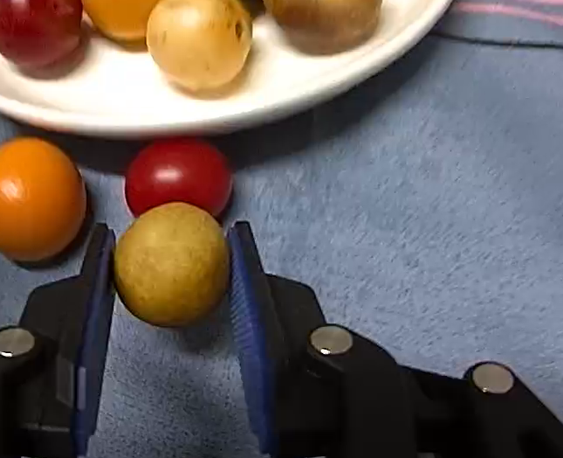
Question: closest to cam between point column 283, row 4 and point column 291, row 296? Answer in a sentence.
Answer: When point column 283, row 4 and point column 291, row 296 are compared by distance to the camera, the closer is point column 291, row 296.

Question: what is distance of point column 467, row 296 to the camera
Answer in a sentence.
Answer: Along the camera's viewing axis, point column 467, row 296 is 154 mm out.

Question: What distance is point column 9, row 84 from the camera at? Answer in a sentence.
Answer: The distance between the lens and point column 9, row 84 is 185 mm.

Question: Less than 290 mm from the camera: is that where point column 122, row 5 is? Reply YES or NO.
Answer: YES

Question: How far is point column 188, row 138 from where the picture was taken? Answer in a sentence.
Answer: The distance between the lens and point column 188, row 138 is 157 mm.

